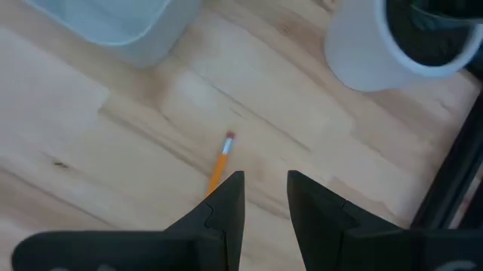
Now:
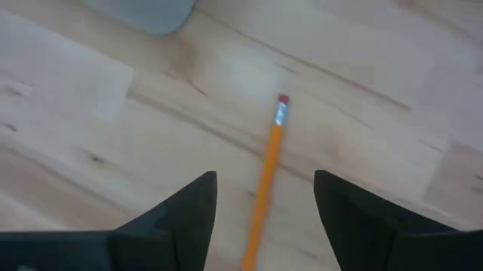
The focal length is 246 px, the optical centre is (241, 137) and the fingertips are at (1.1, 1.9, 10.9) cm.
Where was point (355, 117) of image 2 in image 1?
[277, 153]
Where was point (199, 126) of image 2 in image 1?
[162, 147]
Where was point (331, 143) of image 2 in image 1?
[258, 169]
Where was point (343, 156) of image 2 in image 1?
[266, 179]
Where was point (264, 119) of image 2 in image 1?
[214, 148]
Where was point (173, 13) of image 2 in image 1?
[151, 52]
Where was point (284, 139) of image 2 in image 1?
[227, 165]
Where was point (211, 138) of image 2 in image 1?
[171, 158]
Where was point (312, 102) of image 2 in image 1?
[250, 139]
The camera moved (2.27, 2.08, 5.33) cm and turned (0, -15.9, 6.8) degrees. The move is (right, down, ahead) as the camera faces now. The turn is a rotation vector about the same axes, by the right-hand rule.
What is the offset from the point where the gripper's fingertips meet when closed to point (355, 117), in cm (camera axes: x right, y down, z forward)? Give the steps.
In image 1: (277, 153)
Lens distortion: small
With the camera's turn undone = (277, 153) rotated by (0, 15.9, -6.8) degrees = (353, 145)
Disparity in y = 145 - 117 = 28 px
Pixels from centre = 145 - 137 = 8 px
Depth = (focal length × move down - pixels from centre × move ahead) / disparity = (246 × 2.08 - 8 × 5.33) / 28 = (511.68 - 42.64) / 28 = 469.04 / 28 = 16.8 cm
Right of the camera = (x - centre x) × depth / focal length = (355 - 241) × 16.8 / 246 = 7.8 cm
Down from the camera = (y - centre y) × depth / focal length = (117 - 137) × 16.8 / 246 = -1.4 cm
From the fingertips = (right, down, depth) - fingertips = (7.8, -1.4, 16.8) - (1.1, 1.9, 10.9) = (6.7, -3.3, 5.9) cm
Is that point where the fingertips would close? no
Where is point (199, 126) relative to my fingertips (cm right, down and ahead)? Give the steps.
In image 1: (162, 147)
Lens distortion: small
With the camera's turn undone = (162, 147) rotated by (0, 15.9, -6.8) degrees = (234, 151)
Disparity in x = 234 - 199 = 35 px
Pixels from centre = 234 - 241 = -7 px
Depth = (focal length × move right - pixels from centre × move ahead) / disparity = (246 × 2.27 - (-7) × 5.33) / 35 = (558.42 - (-37.31)) / 35 = 595.73 / 35 = 17.0 cm
Right of the camera = (x - centre x) × depth / focal length = (199 - 241) × 17.0 / 246 = -2.9 cm
Down from the camera = (y - centre y) × depth / focal length = (126 - 137) × 17.0 / 246 = -0.8 cm
From the fingertips = (right, down, depth) - fingertips = (-2.9, -0.8, 17.0) - (1.1, 1.9, 10.9) = (-4.0, -2.7, 6.1) cm
Is that point where the fingertips would close? no
